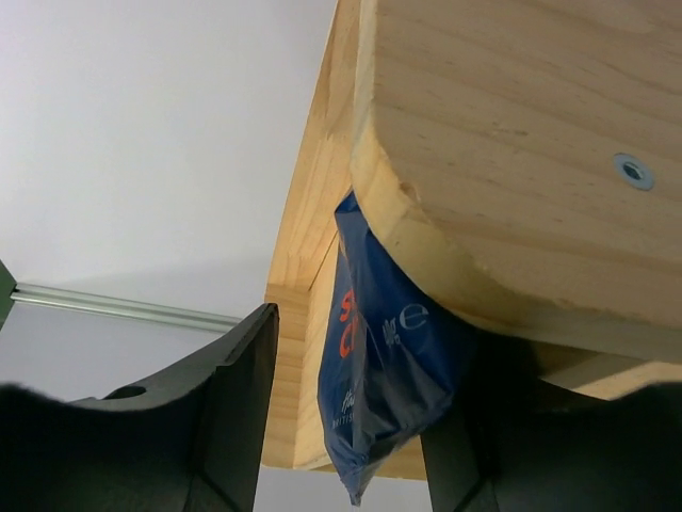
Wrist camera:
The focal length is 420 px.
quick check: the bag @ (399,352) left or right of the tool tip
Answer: Should be right.
